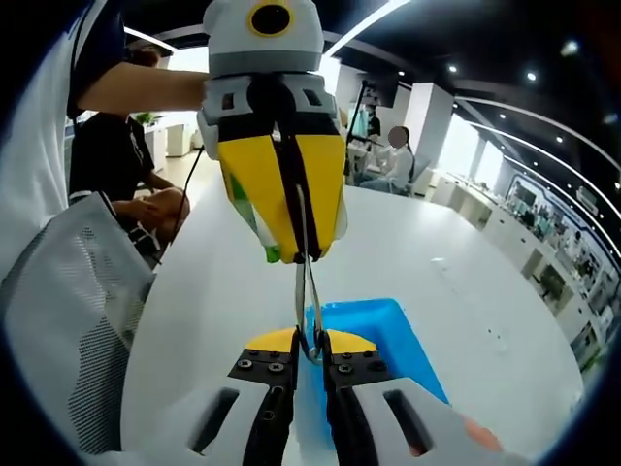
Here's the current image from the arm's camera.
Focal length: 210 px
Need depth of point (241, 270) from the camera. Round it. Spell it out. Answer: One foot
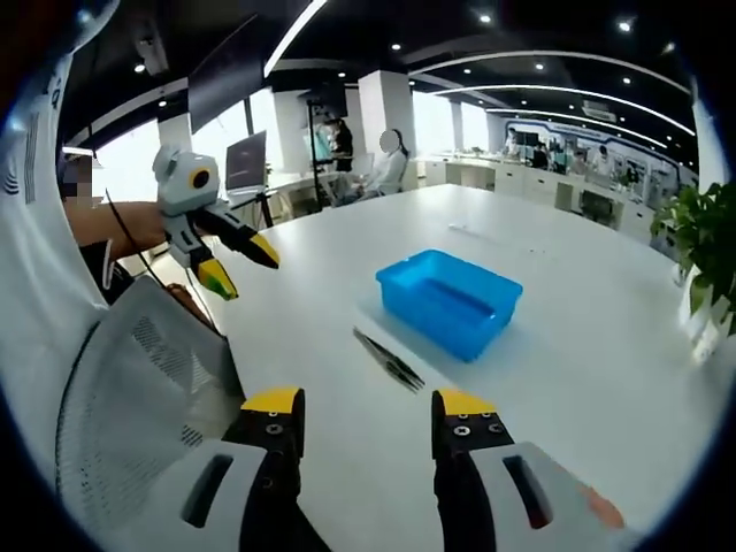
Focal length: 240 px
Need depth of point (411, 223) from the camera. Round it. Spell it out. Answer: Two feet
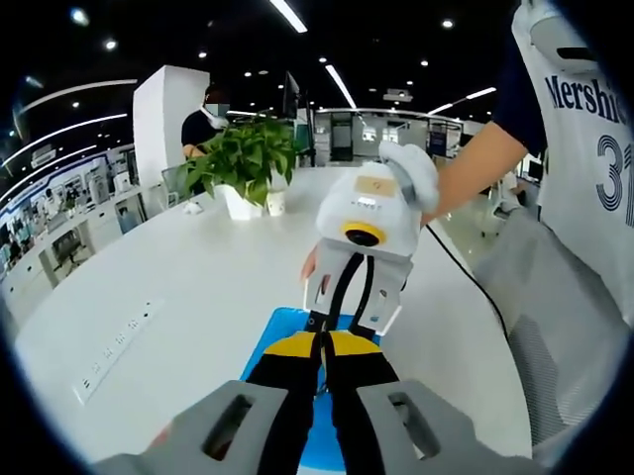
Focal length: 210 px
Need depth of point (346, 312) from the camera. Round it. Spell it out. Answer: One foot
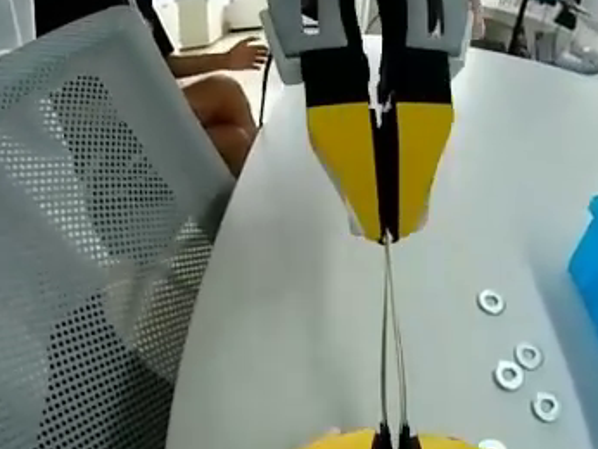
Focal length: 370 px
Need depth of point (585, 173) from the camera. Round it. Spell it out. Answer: One foot
